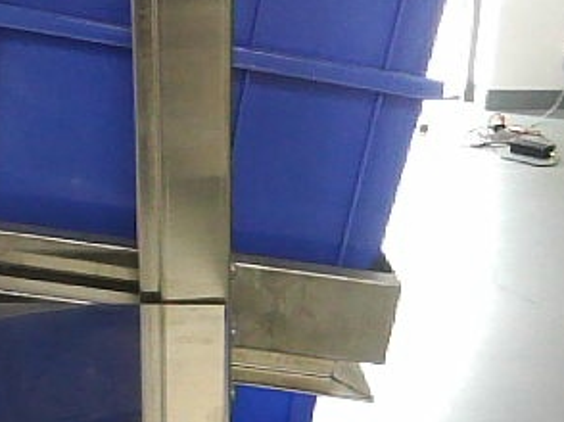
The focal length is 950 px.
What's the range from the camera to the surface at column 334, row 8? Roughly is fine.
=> 70 cm
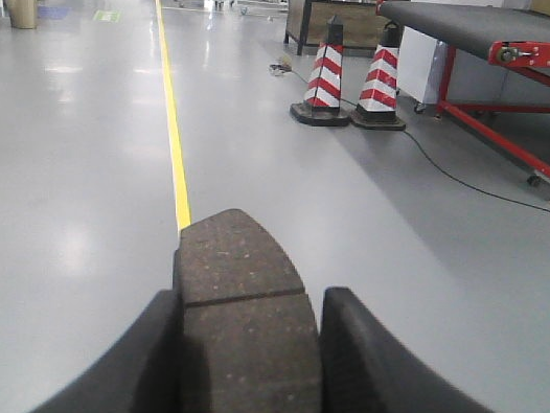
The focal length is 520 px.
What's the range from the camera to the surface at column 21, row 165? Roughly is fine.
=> 243 cm
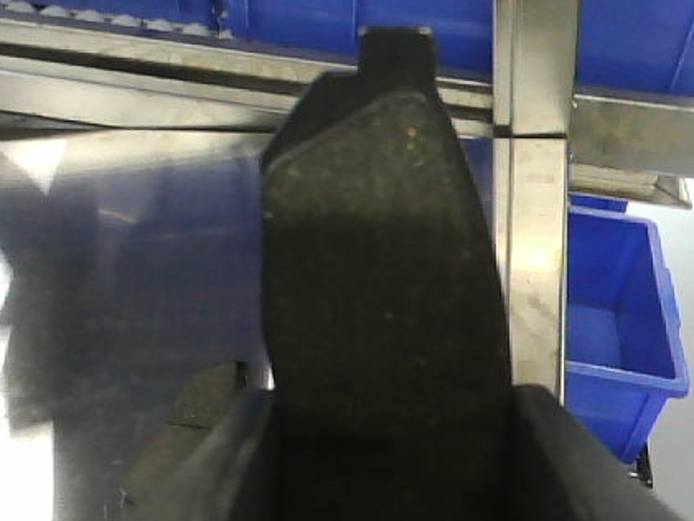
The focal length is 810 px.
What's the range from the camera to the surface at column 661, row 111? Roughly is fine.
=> 69 cm
